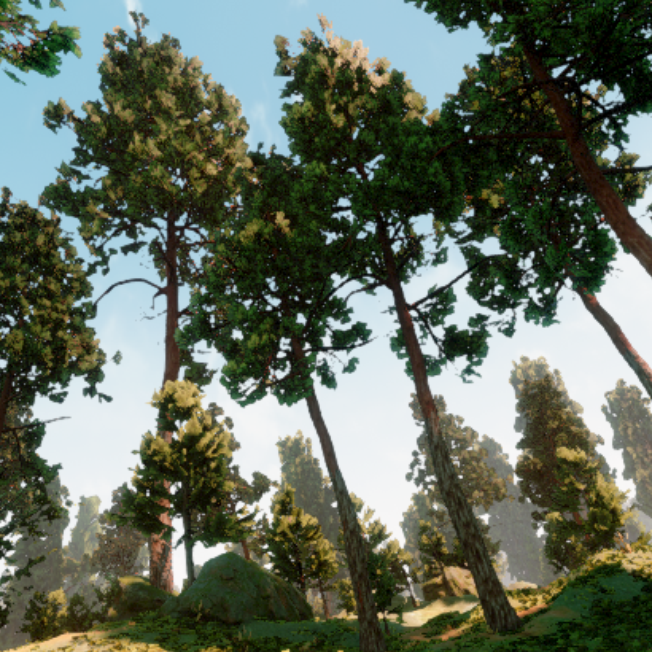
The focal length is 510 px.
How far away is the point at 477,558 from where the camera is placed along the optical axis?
54.9 feet

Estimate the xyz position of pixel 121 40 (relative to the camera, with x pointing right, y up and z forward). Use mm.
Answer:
(-21145, 28999, 53141)

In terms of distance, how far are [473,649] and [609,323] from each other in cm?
1753

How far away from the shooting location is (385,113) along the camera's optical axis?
23880 millimetres

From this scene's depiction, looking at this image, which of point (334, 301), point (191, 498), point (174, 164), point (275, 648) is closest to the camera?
point (275, 648)

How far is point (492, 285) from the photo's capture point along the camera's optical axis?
2648cm

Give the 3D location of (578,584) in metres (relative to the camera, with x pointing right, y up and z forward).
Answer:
(8.28, -8.61, 16.88)

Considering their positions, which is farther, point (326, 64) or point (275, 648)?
point (326, 64)

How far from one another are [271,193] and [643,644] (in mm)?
22207

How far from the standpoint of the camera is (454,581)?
47.1 metres

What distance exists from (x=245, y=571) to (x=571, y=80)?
22820 mm

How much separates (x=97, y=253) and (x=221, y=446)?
1930cm

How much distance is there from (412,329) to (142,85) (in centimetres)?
4055

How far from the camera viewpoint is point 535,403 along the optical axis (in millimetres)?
59636

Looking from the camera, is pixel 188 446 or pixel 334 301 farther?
pixel 188 446

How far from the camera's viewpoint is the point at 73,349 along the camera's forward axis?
2874cm

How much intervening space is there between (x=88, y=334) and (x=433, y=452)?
23.2 metres

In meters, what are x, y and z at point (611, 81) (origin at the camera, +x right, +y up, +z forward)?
(9.88, 8.44, 19.39)

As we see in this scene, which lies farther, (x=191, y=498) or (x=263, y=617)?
(x=191, y=498)

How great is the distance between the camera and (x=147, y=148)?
36137mm

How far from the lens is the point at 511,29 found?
59.8 feet

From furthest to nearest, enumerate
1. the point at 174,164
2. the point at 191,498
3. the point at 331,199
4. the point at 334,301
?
the point at 174,164 → the point at 191,498 → the point at 334,301 → the point at 331,199

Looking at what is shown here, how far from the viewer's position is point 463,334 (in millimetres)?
23566
